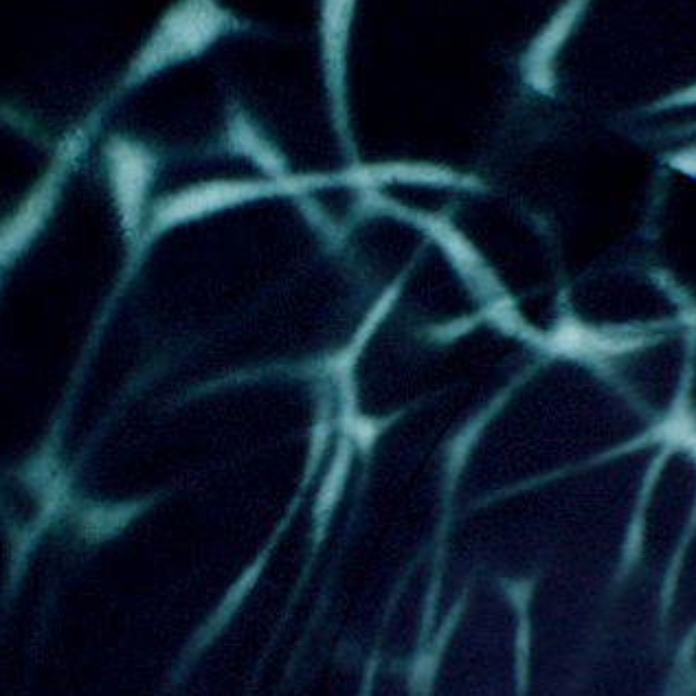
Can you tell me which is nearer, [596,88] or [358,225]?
[596,88]

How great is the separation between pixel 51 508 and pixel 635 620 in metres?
2.34

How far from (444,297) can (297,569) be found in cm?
112

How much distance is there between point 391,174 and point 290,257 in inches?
13.9

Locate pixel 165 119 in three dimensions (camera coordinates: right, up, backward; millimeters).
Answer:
(-461, 546, -1807)

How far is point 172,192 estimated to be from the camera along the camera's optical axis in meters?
1.92

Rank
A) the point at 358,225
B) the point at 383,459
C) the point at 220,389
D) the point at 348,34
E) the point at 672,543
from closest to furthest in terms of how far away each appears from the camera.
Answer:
the point at 348,34, the point at 358,225, the point at 220,389, the point at 383,459, the point at 672,543

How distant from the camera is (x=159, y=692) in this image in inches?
92.1

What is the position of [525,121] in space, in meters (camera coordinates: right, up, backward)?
(0.42, 0.53, -1.92)

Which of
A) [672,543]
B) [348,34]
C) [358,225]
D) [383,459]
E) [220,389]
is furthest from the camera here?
[672,543]

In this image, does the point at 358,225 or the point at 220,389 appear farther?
the point at 220,389

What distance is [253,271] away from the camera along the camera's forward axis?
2.09 m

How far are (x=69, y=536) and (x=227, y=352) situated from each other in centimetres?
82

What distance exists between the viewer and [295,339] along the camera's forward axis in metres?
2.24

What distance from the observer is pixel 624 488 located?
273 centimetres

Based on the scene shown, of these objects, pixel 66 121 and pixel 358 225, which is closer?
pixel 66 121

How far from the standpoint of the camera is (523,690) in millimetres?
2812

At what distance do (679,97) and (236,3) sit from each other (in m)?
0.98

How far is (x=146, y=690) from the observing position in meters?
2.32

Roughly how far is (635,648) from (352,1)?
2.61 m

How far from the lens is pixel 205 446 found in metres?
2.31

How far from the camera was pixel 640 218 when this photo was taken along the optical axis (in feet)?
7.11

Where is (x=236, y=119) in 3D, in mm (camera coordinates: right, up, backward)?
(-291, 546, -1835)
